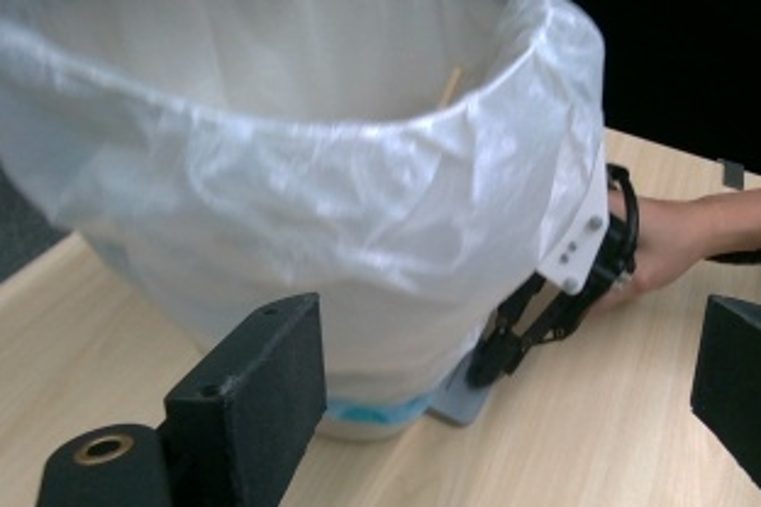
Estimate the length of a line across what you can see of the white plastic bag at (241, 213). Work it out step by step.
Real size ~ 19.7 cm
Edge pixels: (45, 213), (576, 213)
Apparent size = 576 - 45 = 531 px
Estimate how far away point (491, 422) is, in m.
0.366
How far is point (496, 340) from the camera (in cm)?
35.5
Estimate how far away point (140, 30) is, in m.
0.257
